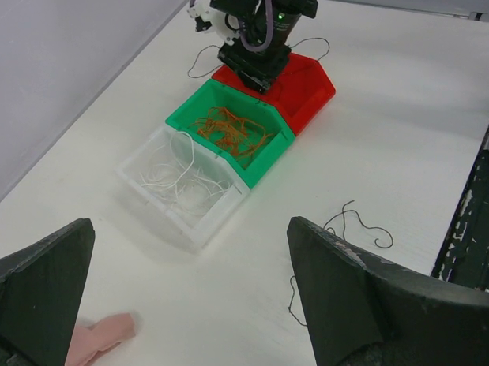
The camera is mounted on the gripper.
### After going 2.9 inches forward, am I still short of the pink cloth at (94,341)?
No.

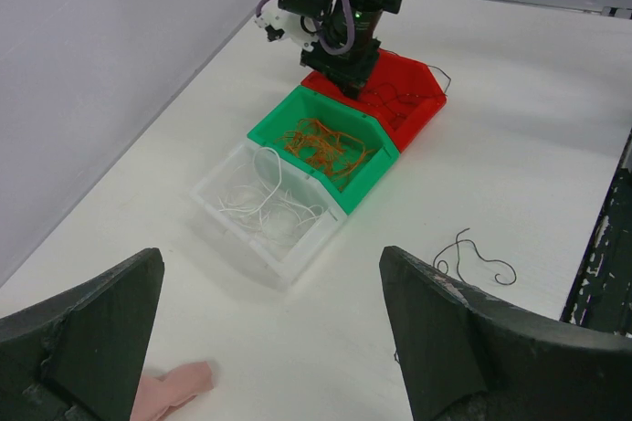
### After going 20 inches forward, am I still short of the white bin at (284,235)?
No.

